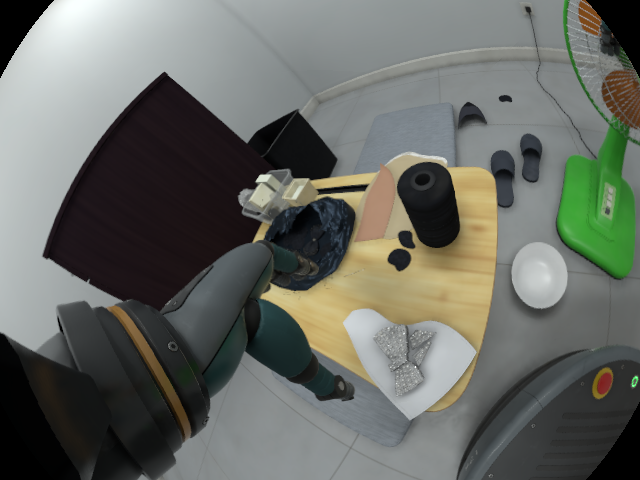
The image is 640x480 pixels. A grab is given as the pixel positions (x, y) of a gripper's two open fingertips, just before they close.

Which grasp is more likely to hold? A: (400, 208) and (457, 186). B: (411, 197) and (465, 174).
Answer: A

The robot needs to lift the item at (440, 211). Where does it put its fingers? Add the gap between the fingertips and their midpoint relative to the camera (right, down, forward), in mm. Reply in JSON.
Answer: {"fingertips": [[397, 206], [460, 186]], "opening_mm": 90, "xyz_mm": [139, -56, 249]}

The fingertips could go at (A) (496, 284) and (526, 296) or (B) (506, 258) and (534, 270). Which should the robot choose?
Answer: B

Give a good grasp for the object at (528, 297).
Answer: [[519, 245], [537, 268]]

